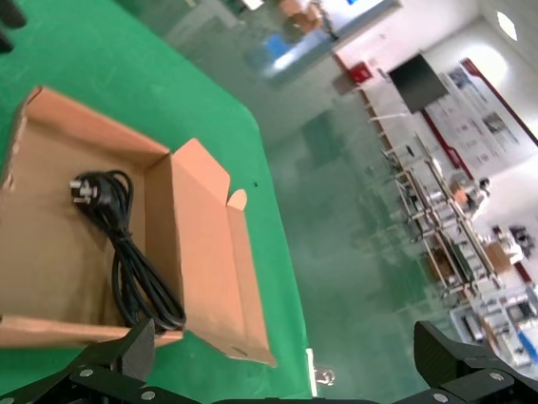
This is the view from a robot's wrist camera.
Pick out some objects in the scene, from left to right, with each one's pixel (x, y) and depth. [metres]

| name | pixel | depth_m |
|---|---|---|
| black power cable | [105, 199] | 0.402 |
| red box | [360, 73] | 6.084 |
| black monitor | [417, 84] | 5.625 |
| cardboard box | [500, 261] | 3.951 |

